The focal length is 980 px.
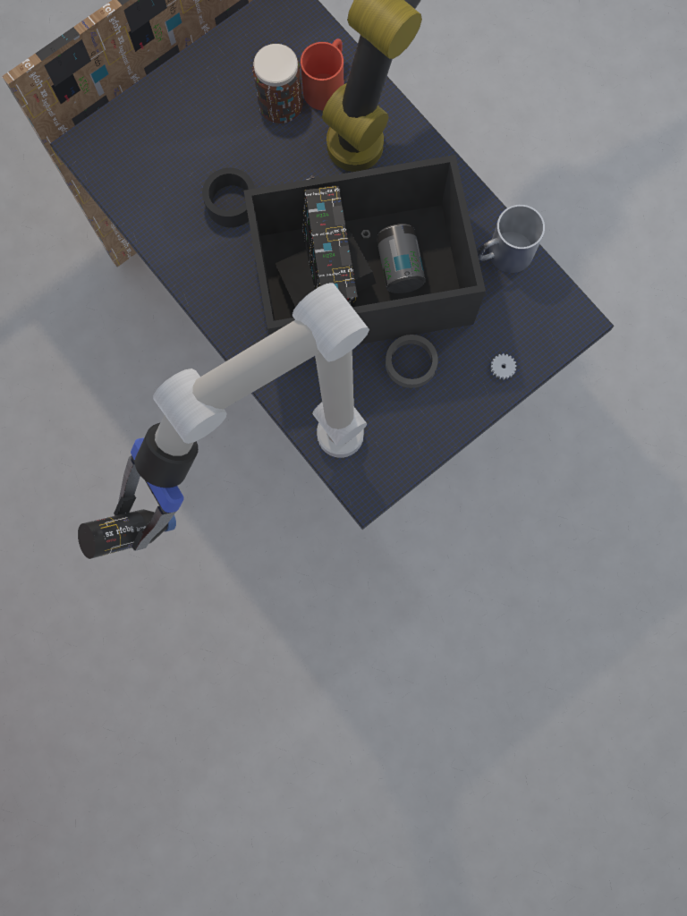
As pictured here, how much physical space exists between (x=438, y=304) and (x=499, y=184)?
0.994 m

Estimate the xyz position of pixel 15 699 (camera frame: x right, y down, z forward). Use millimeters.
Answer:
(-771, 569, 2305)

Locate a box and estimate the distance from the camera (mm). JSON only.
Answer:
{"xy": [327, 241], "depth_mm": 1681}

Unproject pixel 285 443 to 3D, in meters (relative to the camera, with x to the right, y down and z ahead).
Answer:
(-0.143, -0.037, 2.425)

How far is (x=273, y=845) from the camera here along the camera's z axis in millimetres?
2234

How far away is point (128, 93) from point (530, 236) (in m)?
0.847

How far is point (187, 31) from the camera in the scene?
6.349 ft

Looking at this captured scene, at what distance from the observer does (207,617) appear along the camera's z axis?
2340 millimetres

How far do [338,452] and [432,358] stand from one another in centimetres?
25.0

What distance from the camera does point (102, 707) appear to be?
230.0 cm

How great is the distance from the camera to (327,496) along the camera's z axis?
2.397 m

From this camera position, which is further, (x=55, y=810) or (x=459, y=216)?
(x=55, y=810)

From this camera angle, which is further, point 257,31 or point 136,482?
point 257,31

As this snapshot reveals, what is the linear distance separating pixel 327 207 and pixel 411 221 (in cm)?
25.4

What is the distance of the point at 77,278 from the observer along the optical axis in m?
2.517

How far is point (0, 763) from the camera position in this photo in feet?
7.466

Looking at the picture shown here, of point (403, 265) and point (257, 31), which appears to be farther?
point (257, 31)

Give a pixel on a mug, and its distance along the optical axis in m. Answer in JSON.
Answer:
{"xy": [321, 66], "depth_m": 1.930}

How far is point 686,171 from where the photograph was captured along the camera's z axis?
2.565 metres
